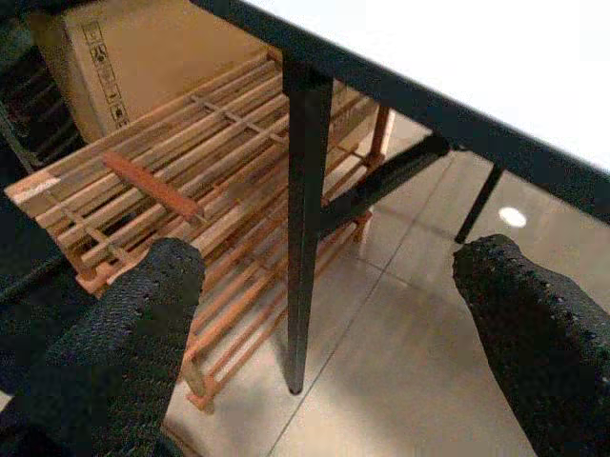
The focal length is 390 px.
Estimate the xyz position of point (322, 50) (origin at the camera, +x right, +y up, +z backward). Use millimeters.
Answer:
(8, 82, -183)

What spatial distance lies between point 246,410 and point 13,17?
0.676 m

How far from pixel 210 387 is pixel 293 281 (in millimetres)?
327

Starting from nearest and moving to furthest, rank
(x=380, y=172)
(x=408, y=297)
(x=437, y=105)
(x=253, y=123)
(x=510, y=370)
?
(x=510, y=370)
(x=437, y=105)
(x=380, y=172)
(x=253, y=123)
(x=408, y=297)

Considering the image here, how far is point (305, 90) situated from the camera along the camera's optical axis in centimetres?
24.9

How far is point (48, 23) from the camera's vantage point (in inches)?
17.15

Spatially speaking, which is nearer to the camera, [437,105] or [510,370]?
[510,370]

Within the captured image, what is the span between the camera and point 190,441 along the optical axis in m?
0.681

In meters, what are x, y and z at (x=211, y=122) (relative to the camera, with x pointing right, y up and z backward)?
(-0.135, 0.144, -0.548)

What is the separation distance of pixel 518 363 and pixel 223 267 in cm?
54.2

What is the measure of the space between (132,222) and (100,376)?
400mm

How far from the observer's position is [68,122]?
50.2cm

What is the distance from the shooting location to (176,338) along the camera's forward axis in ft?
0.274

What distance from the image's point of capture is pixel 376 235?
3.215 feet

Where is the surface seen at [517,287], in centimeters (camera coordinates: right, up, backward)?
(4.3, -1.3, -7.8)

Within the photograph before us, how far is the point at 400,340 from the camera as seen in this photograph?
0.808m

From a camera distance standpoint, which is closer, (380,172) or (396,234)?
(380,172)

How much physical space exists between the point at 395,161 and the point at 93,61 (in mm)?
408

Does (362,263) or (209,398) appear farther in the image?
(362,263)

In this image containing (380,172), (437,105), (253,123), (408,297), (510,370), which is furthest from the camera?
(408,297)

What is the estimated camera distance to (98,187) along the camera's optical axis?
0.459 m

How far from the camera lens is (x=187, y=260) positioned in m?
0.087

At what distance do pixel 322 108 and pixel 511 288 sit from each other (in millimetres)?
215
